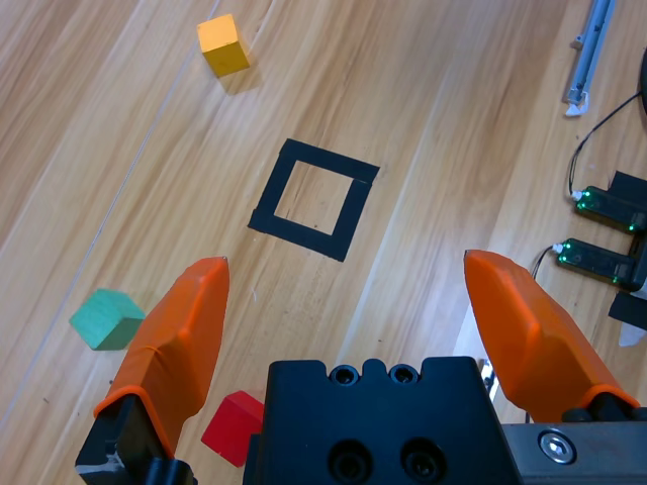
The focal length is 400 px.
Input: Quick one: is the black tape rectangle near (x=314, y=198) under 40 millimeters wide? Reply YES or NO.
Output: NO.
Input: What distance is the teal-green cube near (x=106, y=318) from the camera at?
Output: 354 millimeters.
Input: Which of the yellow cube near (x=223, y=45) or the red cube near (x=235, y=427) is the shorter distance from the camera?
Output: The red cube.
